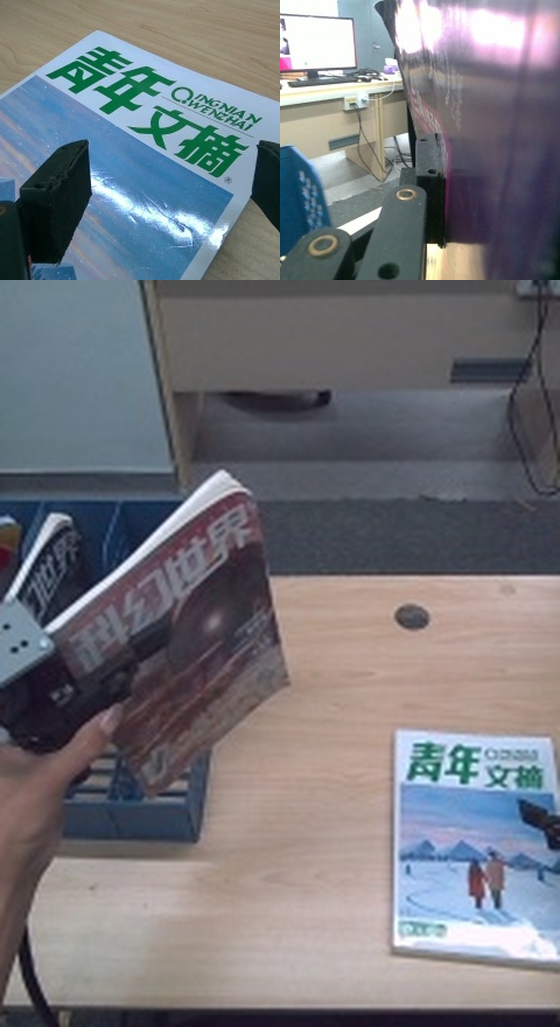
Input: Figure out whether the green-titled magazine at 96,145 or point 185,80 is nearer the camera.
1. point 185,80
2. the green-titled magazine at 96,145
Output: 2
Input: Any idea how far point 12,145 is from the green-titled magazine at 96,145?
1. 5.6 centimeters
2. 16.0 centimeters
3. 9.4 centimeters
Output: 1
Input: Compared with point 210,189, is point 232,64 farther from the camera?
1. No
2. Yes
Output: 2
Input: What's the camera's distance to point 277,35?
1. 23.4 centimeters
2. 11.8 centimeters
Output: 1
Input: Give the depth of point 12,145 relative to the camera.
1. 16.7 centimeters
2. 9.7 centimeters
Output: 1
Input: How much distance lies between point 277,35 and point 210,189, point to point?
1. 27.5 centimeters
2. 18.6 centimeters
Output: 2
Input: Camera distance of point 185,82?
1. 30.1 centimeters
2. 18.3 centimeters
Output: 2
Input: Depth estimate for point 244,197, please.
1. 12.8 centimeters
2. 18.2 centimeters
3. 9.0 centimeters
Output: 1
